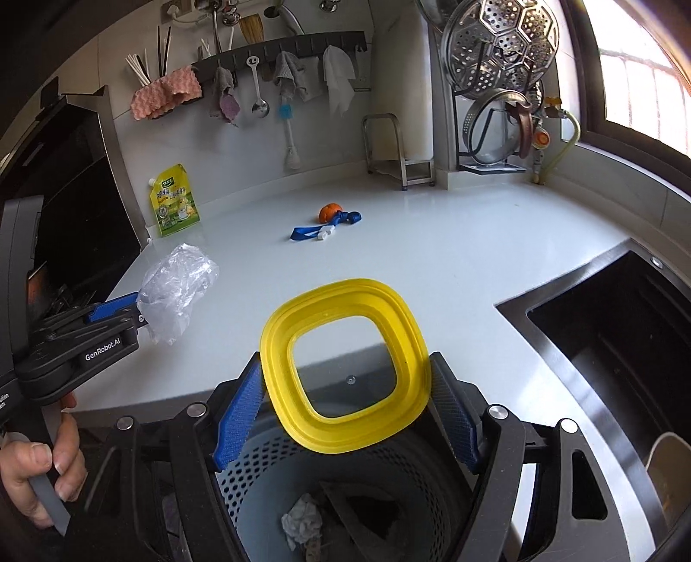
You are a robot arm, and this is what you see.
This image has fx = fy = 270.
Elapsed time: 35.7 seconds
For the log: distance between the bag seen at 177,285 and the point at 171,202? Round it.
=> 57 cm
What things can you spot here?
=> Yellow frame, basket, plastic bag, yellow pouch, blue strap, sink, hanging utensils
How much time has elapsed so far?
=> 35.7 seconds have elapsed.
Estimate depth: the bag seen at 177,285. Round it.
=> 18 cm
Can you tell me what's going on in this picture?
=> A gripper holds a yellow square ring above a perforated basket beside a white counter, while a hand holds another gripper with a clear plastic bag on the left.
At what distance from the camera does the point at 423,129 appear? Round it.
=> 40 cm
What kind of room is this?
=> A kitchen
